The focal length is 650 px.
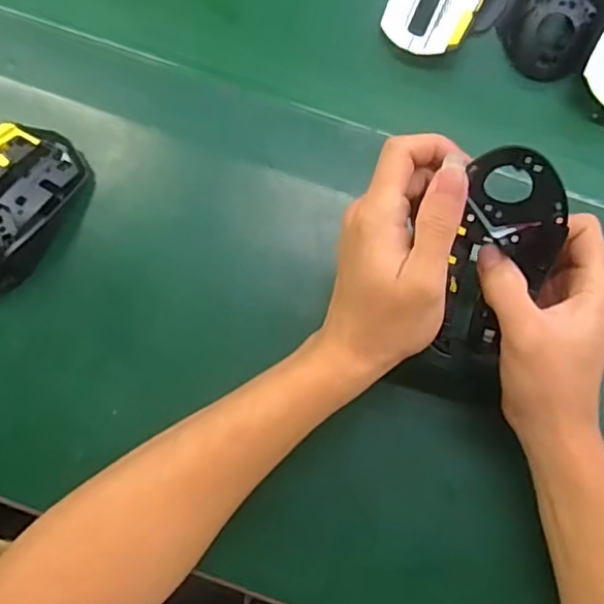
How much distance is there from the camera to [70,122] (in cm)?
44.9

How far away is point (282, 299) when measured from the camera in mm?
427

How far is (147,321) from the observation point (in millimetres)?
430

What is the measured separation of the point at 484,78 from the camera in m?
0.46

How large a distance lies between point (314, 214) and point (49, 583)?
0.25m

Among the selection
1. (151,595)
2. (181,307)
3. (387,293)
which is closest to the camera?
(387,293)

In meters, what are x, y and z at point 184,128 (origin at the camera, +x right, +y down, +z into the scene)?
(-0.081, -0.122, 0.451)

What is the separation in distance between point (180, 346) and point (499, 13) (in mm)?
333

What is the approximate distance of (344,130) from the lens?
0.44 meters

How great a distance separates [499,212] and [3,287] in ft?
1.02

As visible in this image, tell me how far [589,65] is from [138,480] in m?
0.39

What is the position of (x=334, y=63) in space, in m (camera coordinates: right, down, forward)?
(0.023, -0.173, 0.455)

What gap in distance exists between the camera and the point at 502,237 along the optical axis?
35.2 cm

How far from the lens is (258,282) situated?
17.01 inches

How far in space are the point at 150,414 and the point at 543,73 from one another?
0.36 meters

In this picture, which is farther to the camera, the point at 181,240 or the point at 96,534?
the point at 181,240

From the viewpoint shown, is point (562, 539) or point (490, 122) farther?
point (490, 122)

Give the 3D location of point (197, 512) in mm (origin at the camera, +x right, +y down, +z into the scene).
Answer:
(-53, 108, 349)

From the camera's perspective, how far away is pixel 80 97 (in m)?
0.45

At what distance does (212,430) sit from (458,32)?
311 mm

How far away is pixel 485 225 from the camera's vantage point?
35.5 centimetres

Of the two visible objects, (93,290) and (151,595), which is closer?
(151,595)

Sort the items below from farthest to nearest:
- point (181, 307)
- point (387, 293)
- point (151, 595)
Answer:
point (181, 307) → point (151, 595) → point (387, 293)
